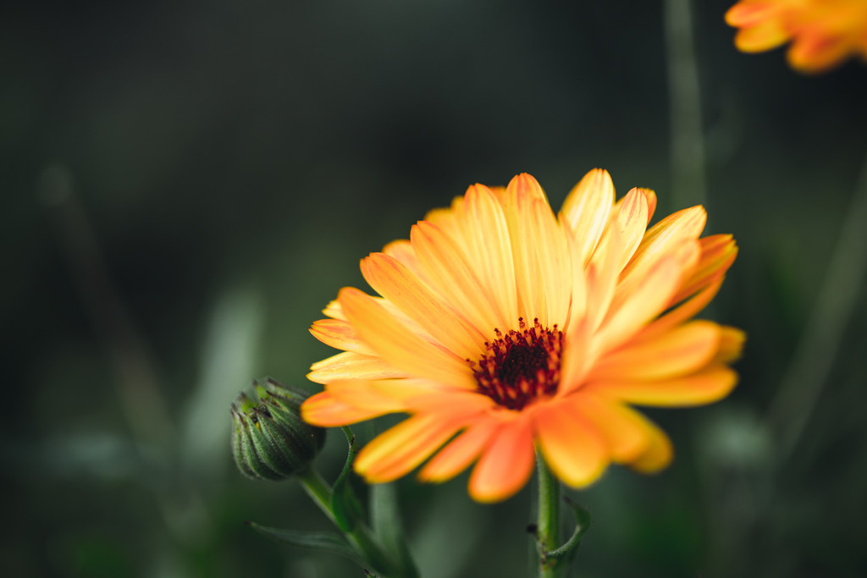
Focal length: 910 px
<question>how about the yellow petal at [527, 246], is it farther than 80 millimetres from the camera
True or false?</question>
<answer>True</answer>
<question>how about the green leaf at [311, 541], is it farther than 210 millimetres from the camera
True or false?</question>
<answer>False</answer>
<question>how about the green flower bud at [273, 432], is it farther than 70 millimetres from the camera
True or false?</question>
<answer>True</answer>
